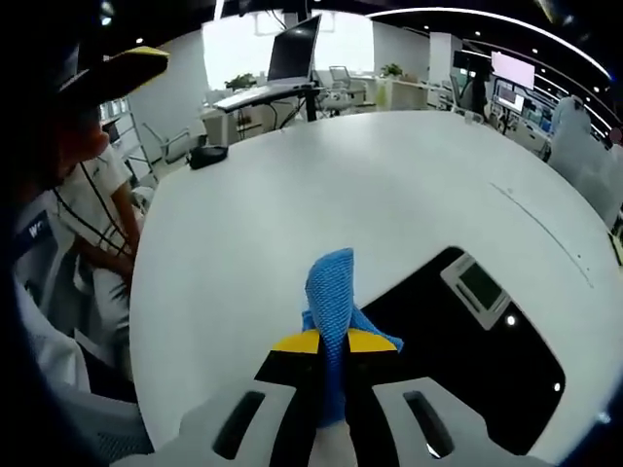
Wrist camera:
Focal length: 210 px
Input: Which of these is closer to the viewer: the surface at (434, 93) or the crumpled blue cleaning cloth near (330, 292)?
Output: The crumpled blue cleaning cloth near (330, 292)
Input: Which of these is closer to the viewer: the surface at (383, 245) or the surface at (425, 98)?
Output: The surface at (383, 245)
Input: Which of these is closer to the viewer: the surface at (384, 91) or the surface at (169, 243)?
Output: The surface at (169, 243)
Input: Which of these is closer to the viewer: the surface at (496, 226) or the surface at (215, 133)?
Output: The surface at (496, 226)
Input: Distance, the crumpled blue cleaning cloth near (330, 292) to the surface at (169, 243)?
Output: 9.5 inches
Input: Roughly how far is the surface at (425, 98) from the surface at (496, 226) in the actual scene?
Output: 170.2 inches
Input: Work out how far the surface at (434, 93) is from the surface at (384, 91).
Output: 51.8 inches
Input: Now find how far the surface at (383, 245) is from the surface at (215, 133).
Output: 87.1 inches
